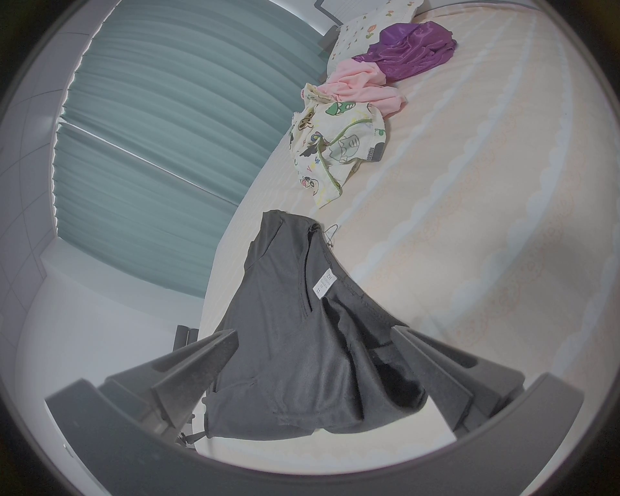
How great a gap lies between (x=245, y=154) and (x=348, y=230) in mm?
1490

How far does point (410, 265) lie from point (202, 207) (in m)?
1.820

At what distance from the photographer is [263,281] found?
1.040ft

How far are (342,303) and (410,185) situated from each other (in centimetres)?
13.5

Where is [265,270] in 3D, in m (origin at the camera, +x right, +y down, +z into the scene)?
(-0.088, 0.045, 0.325)

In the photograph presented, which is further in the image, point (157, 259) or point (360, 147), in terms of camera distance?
point (157, 259)

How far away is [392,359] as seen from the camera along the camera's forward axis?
0.309ft

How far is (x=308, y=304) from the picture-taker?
190mm

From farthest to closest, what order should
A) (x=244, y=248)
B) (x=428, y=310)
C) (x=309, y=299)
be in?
(x=244, y=248)
(x=309, y=299)
(x=428, y=310)

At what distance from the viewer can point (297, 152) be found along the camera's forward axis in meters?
0.283

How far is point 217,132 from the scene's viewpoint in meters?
1.106

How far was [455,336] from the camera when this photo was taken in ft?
0.254

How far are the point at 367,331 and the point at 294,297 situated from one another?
0.115 metres

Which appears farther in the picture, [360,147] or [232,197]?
[232,197]

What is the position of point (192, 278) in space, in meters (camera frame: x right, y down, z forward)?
(-1.585, 0.411, 1.952)

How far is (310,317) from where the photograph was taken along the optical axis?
0.540 feet

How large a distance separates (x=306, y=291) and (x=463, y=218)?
178 millimetres

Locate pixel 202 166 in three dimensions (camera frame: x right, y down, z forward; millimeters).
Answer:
(-947, -718, 1236)

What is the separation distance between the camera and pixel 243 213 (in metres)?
0.840

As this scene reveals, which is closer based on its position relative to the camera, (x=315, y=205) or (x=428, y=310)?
(x=428, y=310)

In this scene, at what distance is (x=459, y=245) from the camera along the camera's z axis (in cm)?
9.7

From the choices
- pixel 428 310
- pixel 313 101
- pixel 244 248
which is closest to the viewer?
pixel 428 310

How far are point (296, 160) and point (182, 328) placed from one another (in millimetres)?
2467
